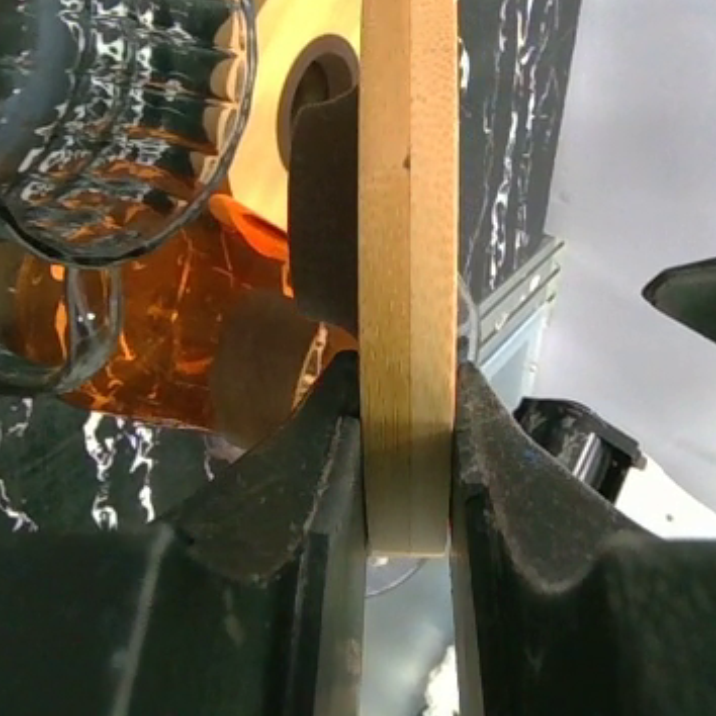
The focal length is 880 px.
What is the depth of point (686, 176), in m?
0.75
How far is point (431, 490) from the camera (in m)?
0.11
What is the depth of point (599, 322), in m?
0.84
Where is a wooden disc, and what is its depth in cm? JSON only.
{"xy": [409, 73], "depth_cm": 10.6}
